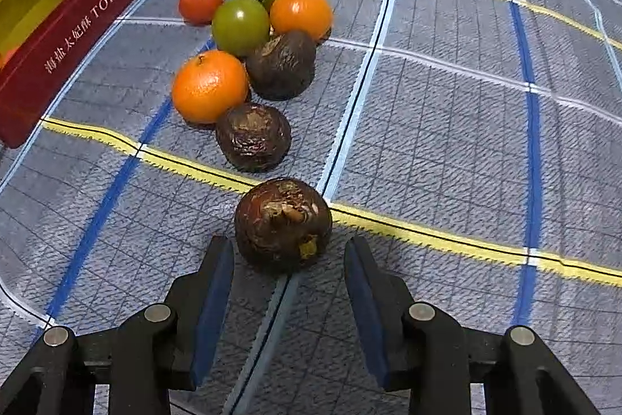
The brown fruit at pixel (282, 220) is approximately 3.6 cm in width.
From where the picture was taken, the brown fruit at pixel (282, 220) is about 11.7 cm away.
